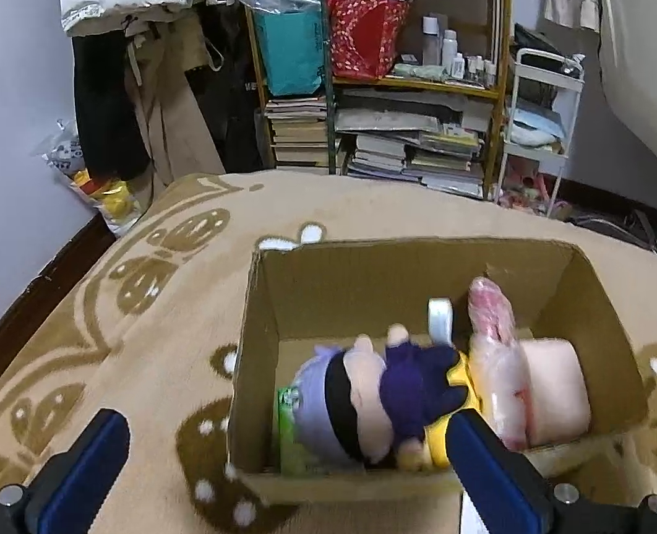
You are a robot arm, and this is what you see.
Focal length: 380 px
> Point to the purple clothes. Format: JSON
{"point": [407, 388]}
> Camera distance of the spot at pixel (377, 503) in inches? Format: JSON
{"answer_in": 8.9}
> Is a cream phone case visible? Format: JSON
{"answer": false}
